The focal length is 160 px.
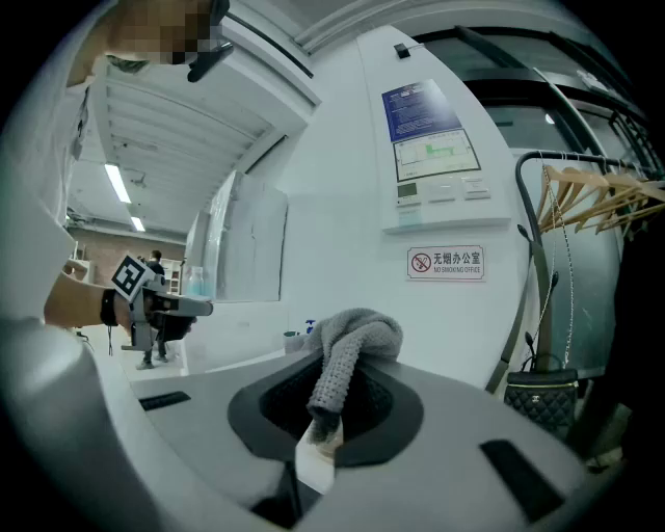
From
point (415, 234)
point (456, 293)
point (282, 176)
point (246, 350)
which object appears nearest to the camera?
point (456, 293)

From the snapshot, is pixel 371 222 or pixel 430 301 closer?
pixel 430 301

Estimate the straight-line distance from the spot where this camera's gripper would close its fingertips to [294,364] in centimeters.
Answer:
3.1

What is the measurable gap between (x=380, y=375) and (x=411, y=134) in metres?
0.822

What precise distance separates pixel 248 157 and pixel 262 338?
2000mm

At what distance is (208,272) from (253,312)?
336mm

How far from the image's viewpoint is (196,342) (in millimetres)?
461

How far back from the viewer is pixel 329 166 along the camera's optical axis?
0.822m

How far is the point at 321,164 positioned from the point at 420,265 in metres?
0.823

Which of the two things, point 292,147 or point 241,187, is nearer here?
point 241,187

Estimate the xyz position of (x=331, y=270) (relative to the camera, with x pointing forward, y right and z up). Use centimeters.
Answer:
(71.2, -0.7, -1.4)

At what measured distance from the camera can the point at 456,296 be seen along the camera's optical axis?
0.416 meters

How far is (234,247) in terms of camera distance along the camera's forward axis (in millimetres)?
693

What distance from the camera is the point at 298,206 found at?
0.924m

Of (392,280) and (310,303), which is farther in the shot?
(310,303)

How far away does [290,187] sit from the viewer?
101.5cm

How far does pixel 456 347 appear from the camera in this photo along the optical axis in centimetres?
38.6

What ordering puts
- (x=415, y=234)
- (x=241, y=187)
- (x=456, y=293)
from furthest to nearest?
(x=241, y=187) > (x=415, y=234) > (x=456, y=293)

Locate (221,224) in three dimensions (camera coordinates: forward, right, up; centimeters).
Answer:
(64.4, -53.7, 20.6)

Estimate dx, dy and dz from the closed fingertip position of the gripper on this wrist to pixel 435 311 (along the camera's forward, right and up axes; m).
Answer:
(0.341, 0.341, -0.089)

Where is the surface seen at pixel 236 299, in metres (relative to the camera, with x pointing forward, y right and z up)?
(0.690, -0.479, -0.158)

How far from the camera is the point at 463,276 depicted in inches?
16.20

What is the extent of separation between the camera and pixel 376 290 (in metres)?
0.580

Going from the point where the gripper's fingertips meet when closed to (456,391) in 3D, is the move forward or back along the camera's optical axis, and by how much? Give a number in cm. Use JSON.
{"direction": "back", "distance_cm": 6.5}

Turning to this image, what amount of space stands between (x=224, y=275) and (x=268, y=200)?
505 mm

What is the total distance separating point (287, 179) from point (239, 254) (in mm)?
709

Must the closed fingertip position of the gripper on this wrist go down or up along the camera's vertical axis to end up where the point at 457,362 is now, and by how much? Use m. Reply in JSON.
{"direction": "down", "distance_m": 0.246}
